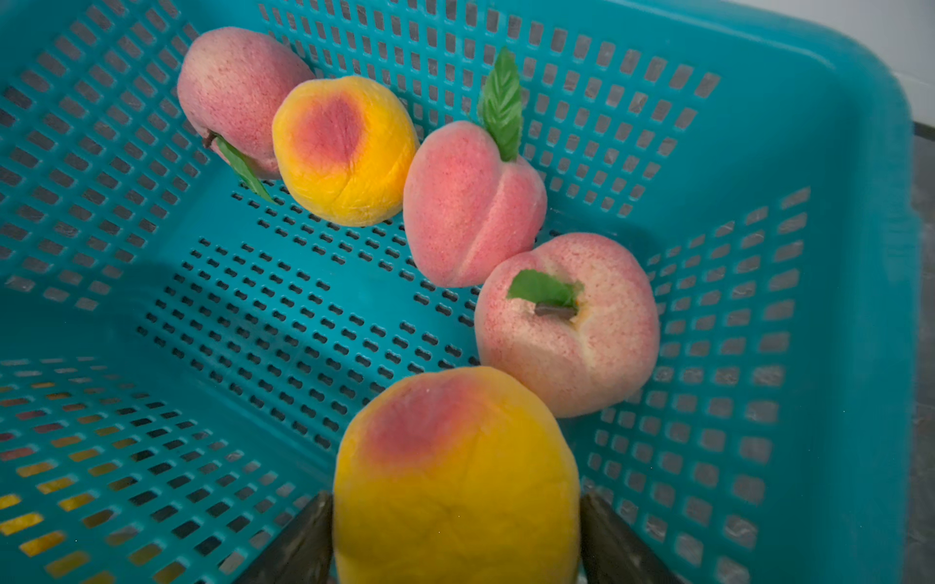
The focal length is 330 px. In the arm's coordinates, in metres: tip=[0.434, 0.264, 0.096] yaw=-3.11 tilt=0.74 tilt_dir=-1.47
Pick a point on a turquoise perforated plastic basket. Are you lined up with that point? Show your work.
Turquoise perforated plastic basket: at (834, 253)
Where the gripper would land, going straight down: (459, 477)
Gap right in the image ≈ 0.111 m
Gap up in the image ≈ 0.061 m
Image right, in the arm's axes = (cos(yaw), sin(yaw)) = (cos(-3.11), sin(-3.11)) = (-1.000, -0.032)
Image up, in the arm's axes = (-sin(yaw), cos(yaw)) = (0.032, -1.000)
Move = gap right * image right + gap up * image up = 0.111 * (-1.000, -0.032) + 0.061 * (0.032, -1.000) = (-0.109, -0.065) m
New position = tip + move = (0.434, 0.264) + (-0.109, -0.065) = (0.325, 0.199) m
Length of the move = sqrt((-0.109)^2 + (-0.065)^2) = 0.127 m
Lined up (within 0.02 m)? 0.127 >= 0.02, so no
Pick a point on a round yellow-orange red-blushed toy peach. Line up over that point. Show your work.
Round yellow-orange red-blushed toy peach: at (456, 480)
Where the gripper would land, going straight down: (459, 477)
Gap right in the image ≈ 0.000 m
Gap up in the image ≈ 0.004 m
Image right, in the arm's axes = (cos(yaw), sin(yaw)) = (cos(-3.11), sin(-3.11)) = (-1.000, -0.032)
Image up, in the arm's axes = (-sin(yaw), cos(yaw)) = (0.032, -1.000)
Move = gap right * image right + gap up * image up = 0.000 * (-1.000, -0.032) + 0.004 * (0.032, -1.000) = (0.000, -0.004) m
New position = tip + move = (0.434, 0.264) + (0.000, -0.004) = (0.434, 0.260) m
Length of the move = sqrt(0.000^2 + (-0.004)^2) = 0.004 m
Lined up before the move (within 0.02 m)? 0.004 < 0.02, so yes
